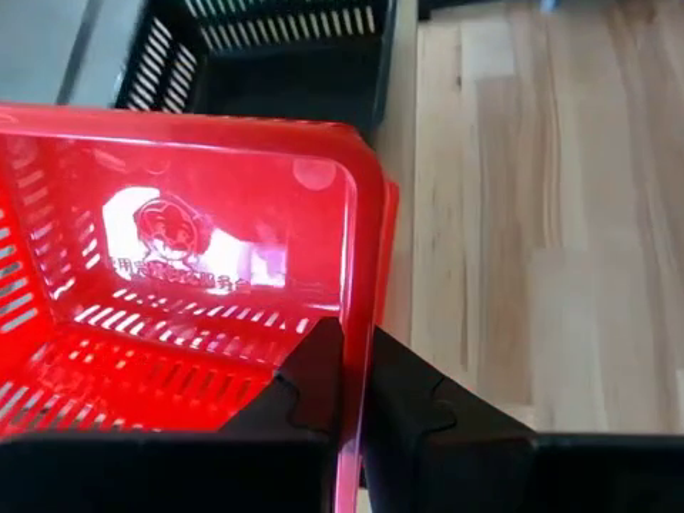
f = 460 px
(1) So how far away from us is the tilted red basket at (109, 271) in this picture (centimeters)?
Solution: Approx. 19 cm
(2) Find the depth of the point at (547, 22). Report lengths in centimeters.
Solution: Approx. 43 cm
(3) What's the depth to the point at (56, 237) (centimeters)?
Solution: Approx. 18 cm
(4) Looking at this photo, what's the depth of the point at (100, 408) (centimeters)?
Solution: Approx. 16 cm
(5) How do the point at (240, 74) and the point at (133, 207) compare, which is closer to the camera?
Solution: The point at (133, 207)
